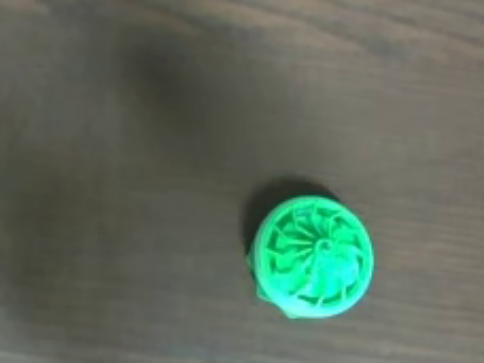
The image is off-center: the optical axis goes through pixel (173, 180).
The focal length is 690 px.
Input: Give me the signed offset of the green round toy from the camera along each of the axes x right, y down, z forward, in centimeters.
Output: (5.8, 2.8, 29.2)
